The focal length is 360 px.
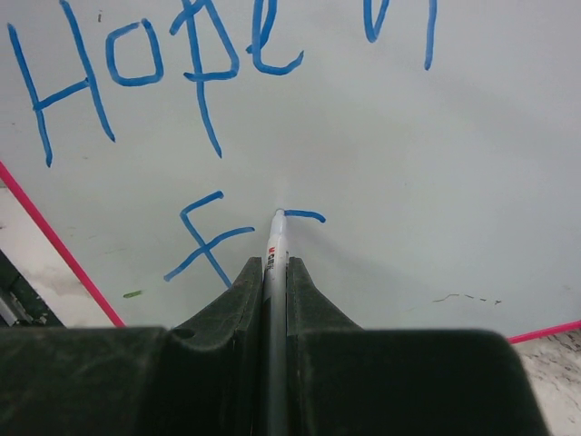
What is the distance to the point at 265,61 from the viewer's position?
0.155 m

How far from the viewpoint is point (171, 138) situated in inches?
6.68

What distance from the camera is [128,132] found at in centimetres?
16.8

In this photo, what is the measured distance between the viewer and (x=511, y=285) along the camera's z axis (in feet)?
0.695

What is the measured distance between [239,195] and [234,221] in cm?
1.5

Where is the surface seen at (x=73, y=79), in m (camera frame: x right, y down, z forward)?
(-0.097, -0.062, 0.157)

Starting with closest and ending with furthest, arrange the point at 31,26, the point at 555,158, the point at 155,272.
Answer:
the point at 31,26 < the point at 555,158 < the point at 155,272

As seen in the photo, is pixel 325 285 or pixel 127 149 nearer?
pixel 127 149

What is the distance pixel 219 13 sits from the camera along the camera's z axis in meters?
0.146

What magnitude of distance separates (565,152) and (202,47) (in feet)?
0.589

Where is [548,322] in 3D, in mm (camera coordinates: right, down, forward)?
(165, 66, 227)

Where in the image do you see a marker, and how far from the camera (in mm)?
(274, 238), 158 mm

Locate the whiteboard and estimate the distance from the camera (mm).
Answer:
(408,163), 176 mm

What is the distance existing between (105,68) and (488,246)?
214 mm

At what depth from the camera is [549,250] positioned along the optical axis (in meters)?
0.201

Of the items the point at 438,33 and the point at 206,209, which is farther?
the point at 206,209

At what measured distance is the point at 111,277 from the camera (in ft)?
0.675

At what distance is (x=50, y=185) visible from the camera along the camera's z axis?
0.179m

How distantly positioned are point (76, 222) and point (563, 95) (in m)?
0.248
